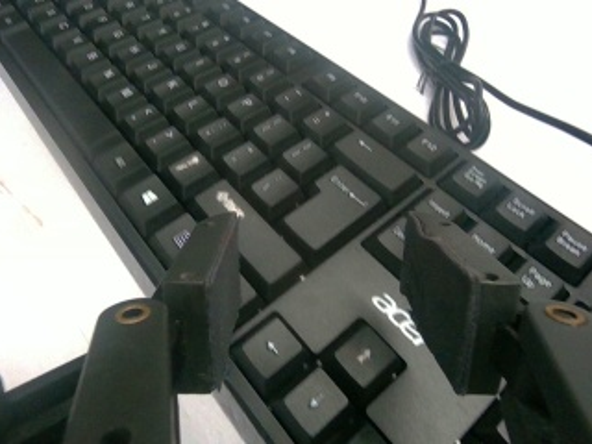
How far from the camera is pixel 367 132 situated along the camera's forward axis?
172 millimetres

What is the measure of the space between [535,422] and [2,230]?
0.614 feet

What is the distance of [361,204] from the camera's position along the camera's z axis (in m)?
0.144

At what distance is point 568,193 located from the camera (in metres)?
0.179

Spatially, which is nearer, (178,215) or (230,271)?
(230,271)

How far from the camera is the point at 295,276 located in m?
0.133

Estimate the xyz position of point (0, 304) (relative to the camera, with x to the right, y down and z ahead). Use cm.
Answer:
(-10.7, 3.0, 14.2)

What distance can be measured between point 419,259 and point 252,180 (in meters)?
0.082

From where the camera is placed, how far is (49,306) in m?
0.142

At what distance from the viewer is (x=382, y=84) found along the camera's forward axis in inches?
8.71

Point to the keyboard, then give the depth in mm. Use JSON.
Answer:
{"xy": [265, 158], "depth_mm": 157}

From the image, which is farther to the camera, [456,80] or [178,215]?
[456,80]

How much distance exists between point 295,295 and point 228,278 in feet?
0.154

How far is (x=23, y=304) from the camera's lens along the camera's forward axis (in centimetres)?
14.2

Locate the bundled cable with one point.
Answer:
(450, 87)

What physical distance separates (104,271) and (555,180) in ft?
0.646

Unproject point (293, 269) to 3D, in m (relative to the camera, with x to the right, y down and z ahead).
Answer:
(-0.001, 0.015, 0.132)

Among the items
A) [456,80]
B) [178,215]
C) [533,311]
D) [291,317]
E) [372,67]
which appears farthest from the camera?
[372,67]

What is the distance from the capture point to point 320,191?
0.486 feet
